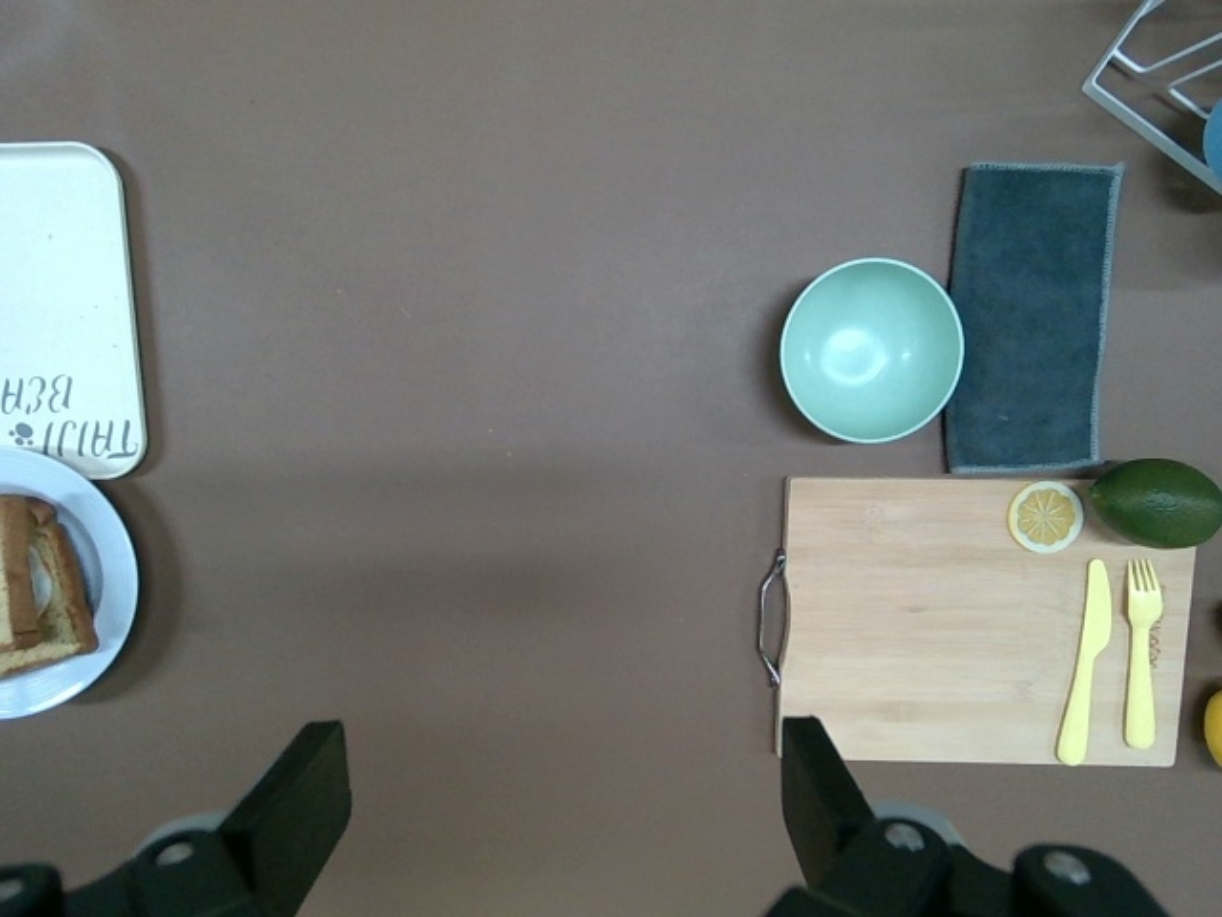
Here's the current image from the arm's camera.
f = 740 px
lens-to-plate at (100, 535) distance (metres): 0.594
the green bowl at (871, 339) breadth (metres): 0.130
